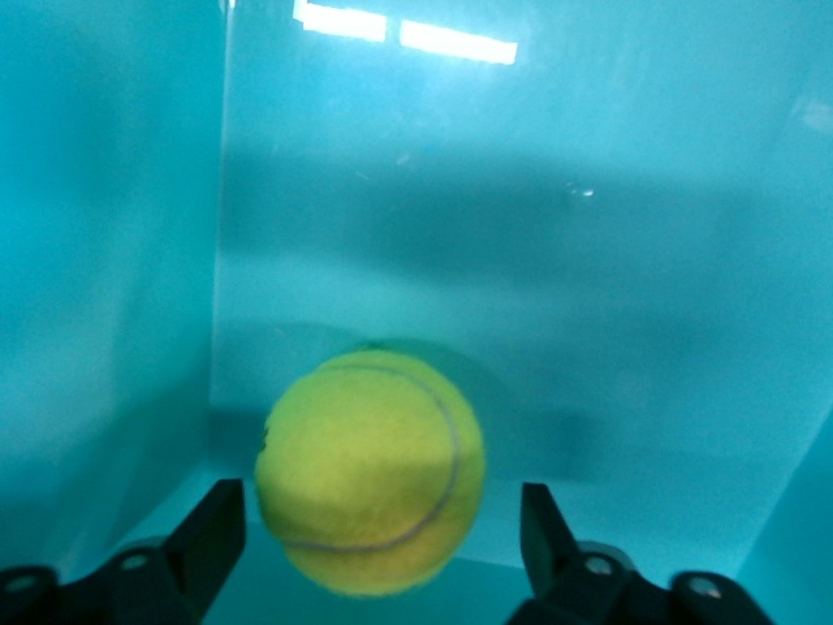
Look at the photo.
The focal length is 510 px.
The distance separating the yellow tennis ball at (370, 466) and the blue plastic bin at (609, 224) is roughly 103mm.
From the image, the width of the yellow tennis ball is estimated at 67mm.
